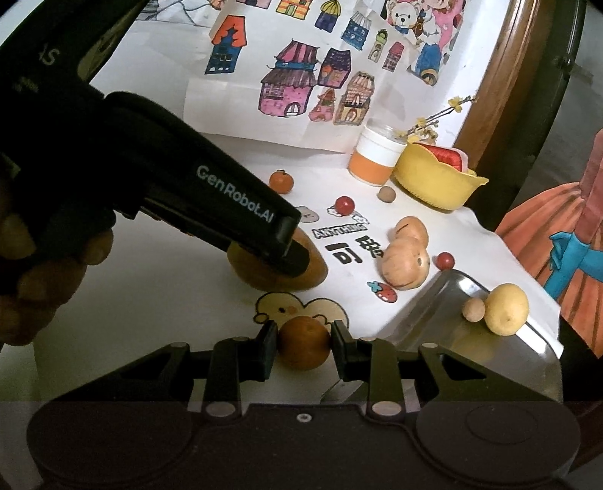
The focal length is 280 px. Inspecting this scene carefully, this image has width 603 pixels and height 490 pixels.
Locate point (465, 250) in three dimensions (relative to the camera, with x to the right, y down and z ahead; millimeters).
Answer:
(269, 7, 412)

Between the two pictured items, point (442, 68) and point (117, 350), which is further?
point (442, 68)

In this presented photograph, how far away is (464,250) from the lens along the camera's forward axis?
16.18 inches

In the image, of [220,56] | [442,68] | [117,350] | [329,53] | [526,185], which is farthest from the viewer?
[526,185]

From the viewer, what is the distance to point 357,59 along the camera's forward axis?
0.365 metres

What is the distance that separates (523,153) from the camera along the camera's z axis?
60.9 cm

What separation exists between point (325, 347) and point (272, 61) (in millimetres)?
335

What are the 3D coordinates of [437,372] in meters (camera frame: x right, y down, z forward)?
(0.038, 0.035, 0.067)

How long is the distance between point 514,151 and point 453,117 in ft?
0.853

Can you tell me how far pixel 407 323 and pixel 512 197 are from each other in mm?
733

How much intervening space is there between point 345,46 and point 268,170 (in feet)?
0.721

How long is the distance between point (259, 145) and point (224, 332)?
0.295 meters

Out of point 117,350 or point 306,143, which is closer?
point 117,350

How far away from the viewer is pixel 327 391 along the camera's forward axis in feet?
0.490

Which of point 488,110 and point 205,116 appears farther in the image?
point 488,110

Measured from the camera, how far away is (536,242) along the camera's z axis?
628mm

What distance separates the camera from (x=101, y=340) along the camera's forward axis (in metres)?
0.128

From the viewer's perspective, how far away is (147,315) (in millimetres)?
154

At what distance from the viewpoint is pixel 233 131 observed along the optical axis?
336mm

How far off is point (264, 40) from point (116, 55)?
0.574ft

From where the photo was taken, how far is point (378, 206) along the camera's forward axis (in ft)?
1.384

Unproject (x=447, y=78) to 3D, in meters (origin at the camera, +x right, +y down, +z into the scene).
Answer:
(0.342, -0.401, 0.523)

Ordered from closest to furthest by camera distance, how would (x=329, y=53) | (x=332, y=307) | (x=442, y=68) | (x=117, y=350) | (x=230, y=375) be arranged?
(x=230, y=375)
(x=117, y=350)
(x=332, y=307)
(x=329, y=53)
(x=442, y=68)
